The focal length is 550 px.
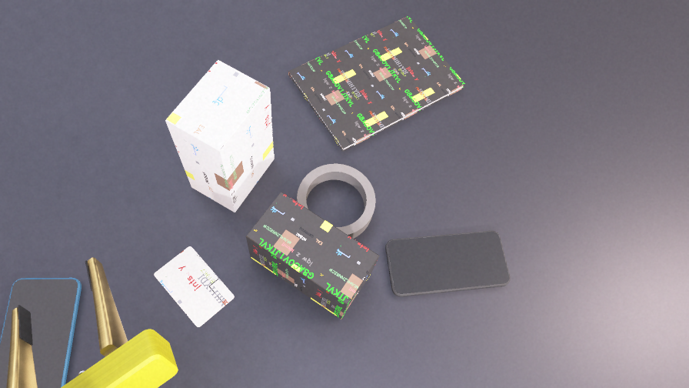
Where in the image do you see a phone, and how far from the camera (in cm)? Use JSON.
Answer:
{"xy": [446, 263], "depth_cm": 67.9}

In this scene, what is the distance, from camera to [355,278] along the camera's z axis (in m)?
0.590

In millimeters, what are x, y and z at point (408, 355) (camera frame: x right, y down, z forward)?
(75, 188, 638)

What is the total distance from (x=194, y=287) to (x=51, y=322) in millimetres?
157

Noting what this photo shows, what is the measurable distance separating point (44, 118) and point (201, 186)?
9.52 inches

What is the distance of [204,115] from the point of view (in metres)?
0.558

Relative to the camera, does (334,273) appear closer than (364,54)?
Yes

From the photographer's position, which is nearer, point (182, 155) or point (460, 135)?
point (182, 155)

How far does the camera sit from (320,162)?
28.77 inches

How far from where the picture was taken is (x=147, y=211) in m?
0.682

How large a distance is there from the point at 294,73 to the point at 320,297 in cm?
32.9

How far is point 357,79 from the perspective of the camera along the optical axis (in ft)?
2.559

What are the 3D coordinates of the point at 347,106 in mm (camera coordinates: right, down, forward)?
(4, -121, 760)

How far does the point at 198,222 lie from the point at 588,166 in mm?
534

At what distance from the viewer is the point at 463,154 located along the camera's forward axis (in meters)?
0.756

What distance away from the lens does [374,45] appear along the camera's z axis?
80.8 centimetres

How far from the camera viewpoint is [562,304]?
0.679 m

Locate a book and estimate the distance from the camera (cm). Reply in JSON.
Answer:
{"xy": [375, 81], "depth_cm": 78.1}

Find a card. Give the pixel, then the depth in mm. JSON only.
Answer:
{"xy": [194, 286], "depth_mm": 648}

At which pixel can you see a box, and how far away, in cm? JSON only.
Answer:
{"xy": [311, 254], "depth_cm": 59.6}

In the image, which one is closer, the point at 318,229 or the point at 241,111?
the point at 241,111
